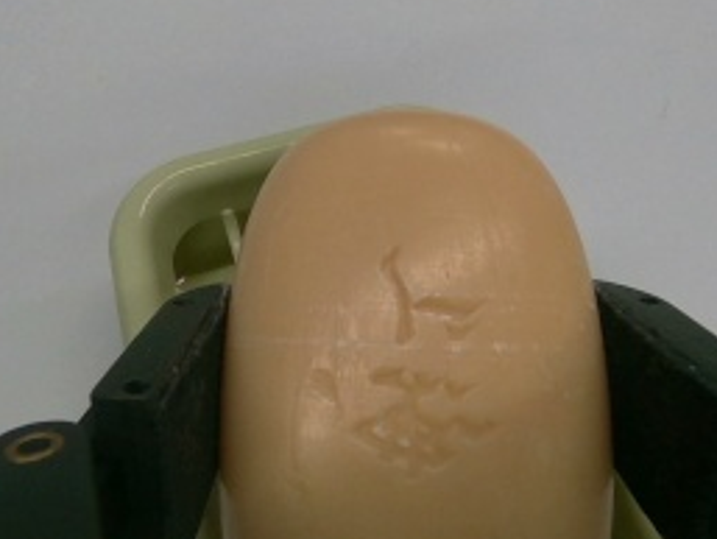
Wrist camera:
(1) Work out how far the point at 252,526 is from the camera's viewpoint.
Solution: approximately 7.3 centimeters
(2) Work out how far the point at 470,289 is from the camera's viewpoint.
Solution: approximately 8.0 centimeters
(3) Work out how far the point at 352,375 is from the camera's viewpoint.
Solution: approximately 7.5 centimeters
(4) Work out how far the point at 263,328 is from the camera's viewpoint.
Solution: approximately 8.0 centimeters
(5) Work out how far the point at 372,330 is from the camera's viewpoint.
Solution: approximately 7.7 centimeters
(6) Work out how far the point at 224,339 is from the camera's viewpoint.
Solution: approximately 8.6 centimeters
